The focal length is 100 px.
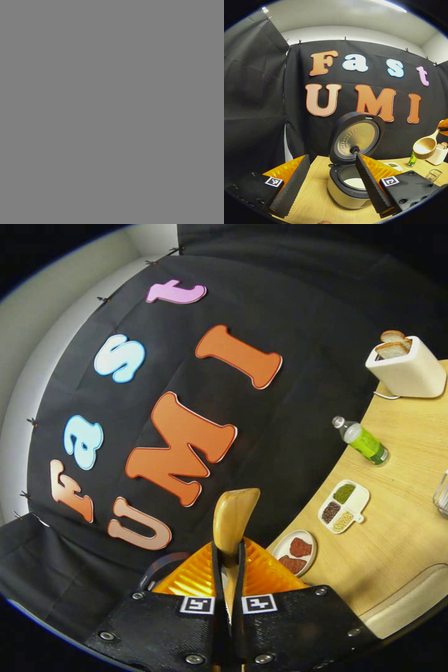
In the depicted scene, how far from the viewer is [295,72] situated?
34.43 inches

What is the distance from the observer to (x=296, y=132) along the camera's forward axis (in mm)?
899

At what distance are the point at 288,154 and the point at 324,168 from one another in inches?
20.17

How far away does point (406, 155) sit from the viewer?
0.710m

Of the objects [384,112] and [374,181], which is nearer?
[374,181]

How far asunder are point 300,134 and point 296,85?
1.793 ft

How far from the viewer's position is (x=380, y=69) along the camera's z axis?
0.774m

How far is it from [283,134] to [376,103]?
89.5cm

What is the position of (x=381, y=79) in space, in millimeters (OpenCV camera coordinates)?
(404, -319, 764)

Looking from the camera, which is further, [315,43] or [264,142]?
[315,43]

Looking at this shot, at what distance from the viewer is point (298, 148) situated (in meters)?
0.899

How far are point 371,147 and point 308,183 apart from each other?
377 millimetres

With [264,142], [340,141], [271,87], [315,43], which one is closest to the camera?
[340,141]

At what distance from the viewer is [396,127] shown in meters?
0.735

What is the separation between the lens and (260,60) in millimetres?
497

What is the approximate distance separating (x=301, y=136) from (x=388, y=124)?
2.690ft

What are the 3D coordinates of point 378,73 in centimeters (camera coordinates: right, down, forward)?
(38.4, -39.3, 77.4)

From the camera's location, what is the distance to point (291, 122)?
34.58 inches

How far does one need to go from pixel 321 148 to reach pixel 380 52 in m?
1.244

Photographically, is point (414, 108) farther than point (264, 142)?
Yes

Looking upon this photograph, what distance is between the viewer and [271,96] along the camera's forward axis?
69.2 cm

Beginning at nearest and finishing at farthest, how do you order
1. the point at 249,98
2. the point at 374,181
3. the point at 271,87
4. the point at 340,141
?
the point at 374,181, the point at 340,141, the point at 249,98, the point at 271,87

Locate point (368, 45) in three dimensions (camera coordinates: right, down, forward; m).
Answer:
(0.366, -0.822, 0.807)
